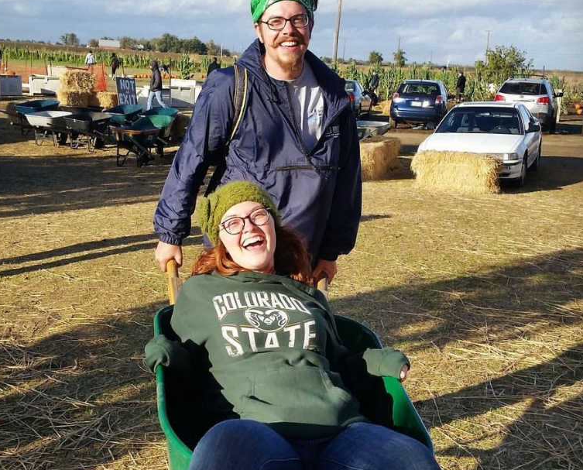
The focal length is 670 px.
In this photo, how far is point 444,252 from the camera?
23.9 ft

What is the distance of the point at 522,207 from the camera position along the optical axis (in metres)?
10.3

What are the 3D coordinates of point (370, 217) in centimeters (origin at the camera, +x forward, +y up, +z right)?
(900, 24, 105)

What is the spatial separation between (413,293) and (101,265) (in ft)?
9.48

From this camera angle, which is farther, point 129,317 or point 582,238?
point 582,238

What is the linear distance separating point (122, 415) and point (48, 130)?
12.2 m

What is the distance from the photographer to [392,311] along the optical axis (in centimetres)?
537

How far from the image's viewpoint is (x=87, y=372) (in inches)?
161

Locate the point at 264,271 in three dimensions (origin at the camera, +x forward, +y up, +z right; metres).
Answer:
(2.49, -0.13, -0.10)

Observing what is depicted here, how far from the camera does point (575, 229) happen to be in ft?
28.8

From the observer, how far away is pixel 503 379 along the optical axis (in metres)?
4.26

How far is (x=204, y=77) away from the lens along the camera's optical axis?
4101 cm

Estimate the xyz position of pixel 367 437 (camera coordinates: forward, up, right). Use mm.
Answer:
(1841, -552, 206)

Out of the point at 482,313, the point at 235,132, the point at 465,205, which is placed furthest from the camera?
the point at 465,205

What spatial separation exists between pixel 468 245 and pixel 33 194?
6.24 metres

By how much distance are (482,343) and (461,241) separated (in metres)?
3.16

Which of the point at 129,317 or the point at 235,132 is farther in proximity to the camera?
the point at 129,317

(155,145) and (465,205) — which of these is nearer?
(465,205)

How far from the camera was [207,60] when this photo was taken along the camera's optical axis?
5129 centimetres

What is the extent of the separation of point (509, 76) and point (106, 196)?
3260 centimetres

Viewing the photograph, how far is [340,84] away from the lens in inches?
115

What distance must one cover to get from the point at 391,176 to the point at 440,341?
28.4ft

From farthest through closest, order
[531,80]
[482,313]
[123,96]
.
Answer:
[531,80] > [123,96] > [482,313]
